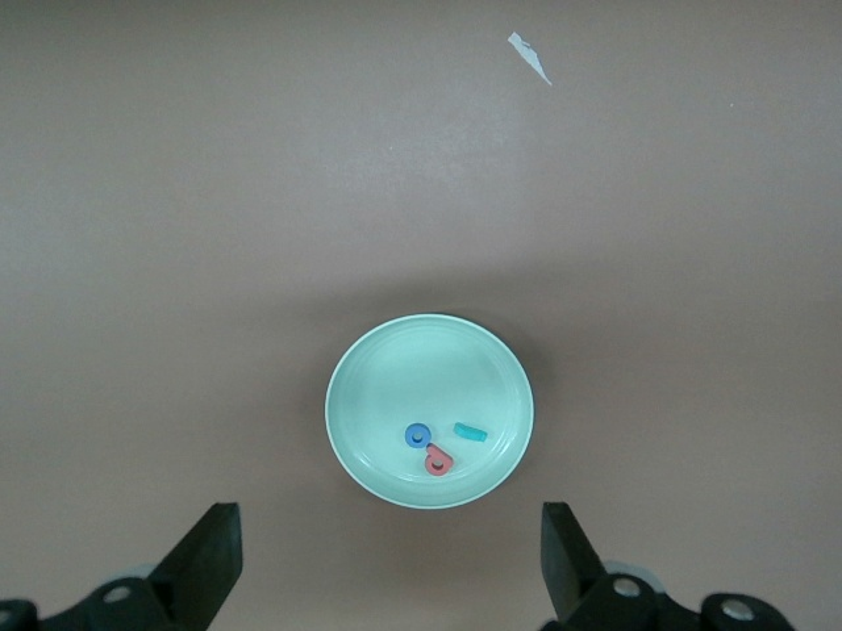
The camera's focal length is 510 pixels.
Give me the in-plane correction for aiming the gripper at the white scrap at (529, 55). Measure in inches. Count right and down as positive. [+4.0, -10.6]
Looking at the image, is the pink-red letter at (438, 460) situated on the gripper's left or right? right
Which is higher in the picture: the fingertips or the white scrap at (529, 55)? the white scrap at (529, 55)
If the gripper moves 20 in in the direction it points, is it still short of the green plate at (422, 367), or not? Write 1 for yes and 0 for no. 0
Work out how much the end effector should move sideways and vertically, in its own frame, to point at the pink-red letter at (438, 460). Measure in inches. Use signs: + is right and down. [+0.9, +4.2]
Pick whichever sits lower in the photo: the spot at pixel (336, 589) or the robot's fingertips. the spot at pixel (336, 589)
